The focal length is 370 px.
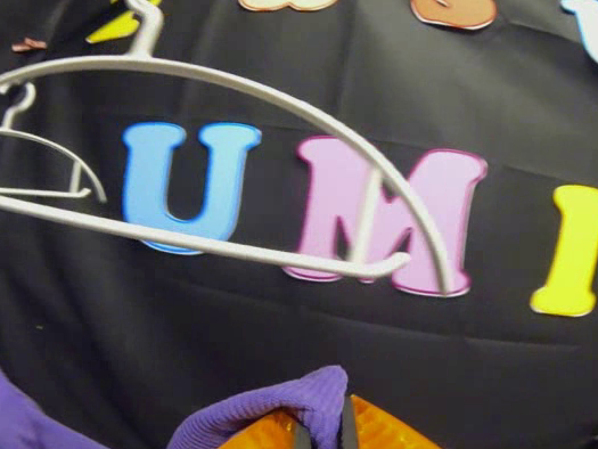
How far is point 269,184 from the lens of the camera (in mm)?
668

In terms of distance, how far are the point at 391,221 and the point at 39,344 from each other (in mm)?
901

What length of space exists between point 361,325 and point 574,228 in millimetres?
456

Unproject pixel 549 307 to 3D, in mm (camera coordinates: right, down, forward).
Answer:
(466, 174, 550)

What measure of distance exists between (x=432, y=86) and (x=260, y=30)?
38.0cm

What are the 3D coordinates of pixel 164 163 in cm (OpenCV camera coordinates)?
(-28.1, -14.4, 71.5)

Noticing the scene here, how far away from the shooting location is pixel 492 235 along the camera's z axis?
22.61 inches

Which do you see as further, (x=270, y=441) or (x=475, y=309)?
(x=475, y=309)

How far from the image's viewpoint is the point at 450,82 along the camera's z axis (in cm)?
60.4

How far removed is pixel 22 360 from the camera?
0.677 m

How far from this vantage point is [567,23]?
21.57 inches

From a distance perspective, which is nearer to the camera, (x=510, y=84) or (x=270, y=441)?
(x=270, y=441)

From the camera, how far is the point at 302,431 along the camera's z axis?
0.097m

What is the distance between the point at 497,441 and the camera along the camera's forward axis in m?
0.553

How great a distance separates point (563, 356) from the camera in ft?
1.763

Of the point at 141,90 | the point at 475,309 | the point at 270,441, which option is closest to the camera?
the point at 270,441

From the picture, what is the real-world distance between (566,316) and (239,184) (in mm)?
698
